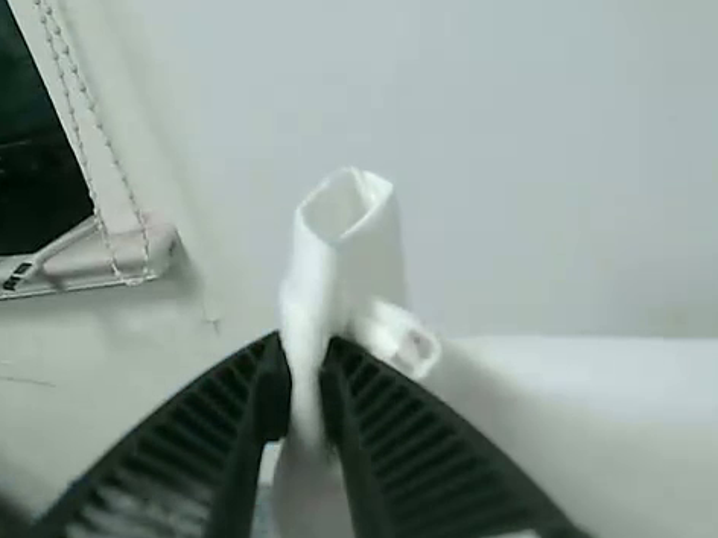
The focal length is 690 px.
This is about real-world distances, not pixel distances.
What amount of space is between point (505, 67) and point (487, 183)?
80mm

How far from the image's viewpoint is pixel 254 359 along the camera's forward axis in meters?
0.125

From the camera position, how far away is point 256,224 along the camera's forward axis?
542 mm

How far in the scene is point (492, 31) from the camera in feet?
1.400

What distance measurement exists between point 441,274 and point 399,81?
14.8 centimetres

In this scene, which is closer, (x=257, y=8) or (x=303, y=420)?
(x=303, y=420)

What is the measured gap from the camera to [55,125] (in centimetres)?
62.9

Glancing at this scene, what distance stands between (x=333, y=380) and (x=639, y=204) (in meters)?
0.390

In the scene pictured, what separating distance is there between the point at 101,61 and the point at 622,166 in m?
0.381

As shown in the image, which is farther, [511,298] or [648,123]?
[511,298]

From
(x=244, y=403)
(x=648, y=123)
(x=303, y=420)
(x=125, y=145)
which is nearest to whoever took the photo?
(x=244, y=403)

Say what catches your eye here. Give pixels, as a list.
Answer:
- shirt (343, 246)

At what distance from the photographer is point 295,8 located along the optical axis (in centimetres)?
45.0

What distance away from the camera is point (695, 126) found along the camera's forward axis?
0.424m

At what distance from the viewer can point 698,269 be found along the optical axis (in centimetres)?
46.6

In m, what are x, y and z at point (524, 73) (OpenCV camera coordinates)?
(0.105, -0.125, 0.434)

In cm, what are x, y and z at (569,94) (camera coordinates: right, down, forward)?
(13.4, -11.1, 43.4)

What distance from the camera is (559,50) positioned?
0.423 m
